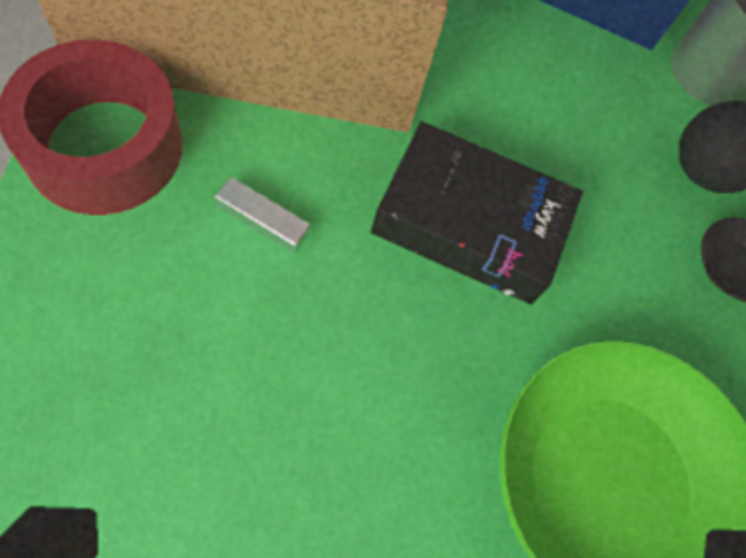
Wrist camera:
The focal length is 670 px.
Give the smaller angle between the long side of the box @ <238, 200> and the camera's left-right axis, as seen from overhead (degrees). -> About 31°.
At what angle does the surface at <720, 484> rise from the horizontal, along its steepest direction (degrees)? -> About 37°.
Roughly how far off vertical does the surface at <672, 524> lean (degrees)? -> About 90°.
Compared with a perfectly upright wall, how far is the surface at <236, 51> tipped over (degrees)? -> About 0°.
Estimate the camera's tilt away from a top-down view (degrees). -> About 23°.
